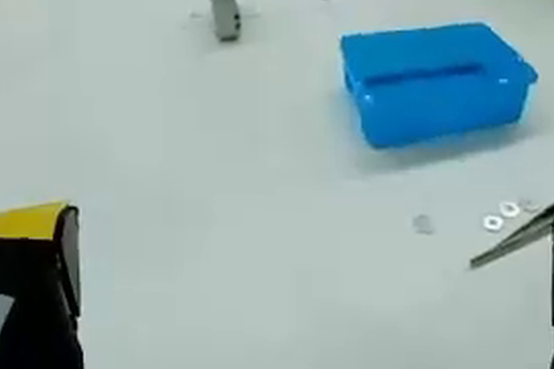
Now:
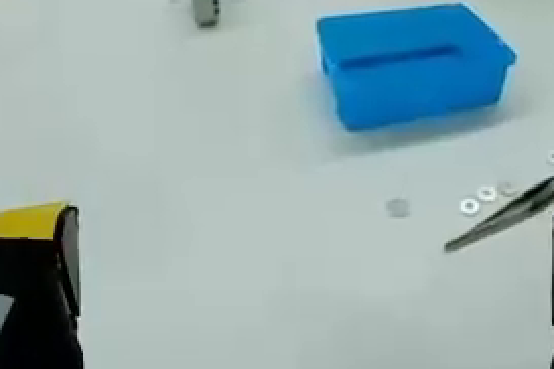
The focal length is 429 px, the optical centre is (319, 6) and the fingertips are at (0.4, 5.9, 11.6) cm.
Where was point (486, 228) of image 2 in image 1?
[510, 244]
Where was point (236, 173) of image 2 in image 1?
[259, 189]
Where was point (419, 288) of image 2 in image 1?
[437, 305]
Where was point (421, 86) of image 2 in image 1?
[444, 104]
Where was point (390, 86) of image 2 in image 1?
[413, 103]
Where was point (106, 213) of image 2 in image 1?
[119, 222]
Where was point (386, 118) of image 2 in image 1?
[411, 136]
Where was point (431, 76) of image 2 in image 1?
[454, 93]
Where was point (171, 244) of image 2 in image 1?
[190, 256]
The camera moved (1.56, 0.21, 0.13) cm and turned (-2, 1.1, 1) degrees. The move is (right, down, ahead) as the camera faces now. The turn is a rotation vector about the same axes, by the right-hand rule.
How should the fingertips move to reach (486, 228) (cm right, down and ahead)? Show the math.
In image 1: (510, 244)
Lens distortion: too large to triangulate
Depth ≈ 25.5 cm
Right of the camera ≈ 11.6 cm
Down from the camera ≈ 15.6 cm
Offset = (right, down, depth) − fingertips = (11.6, 15.6, 25.5) − (0.4, 5.9, 11.6) = (11.2, 9.7, 13.9) cm
Is that point where the fingertips would close? no
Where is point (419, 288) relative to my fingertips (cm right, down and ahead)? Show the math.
In image 1: (437, 305)
Lens distortion: too large to triangulate
Depth ≈ 21.9 cm
Right of the camera ≈ 6.2 cm
Down from the camera ≈ 17.5 cm
Offset = (right, down, depth) − fingertips = (6.2, 17.5, 21.9) − (0.4, 5.9, 11.6) = (5.8, 11.6, 10.3) cm
Is that point where the fingertips would close? no
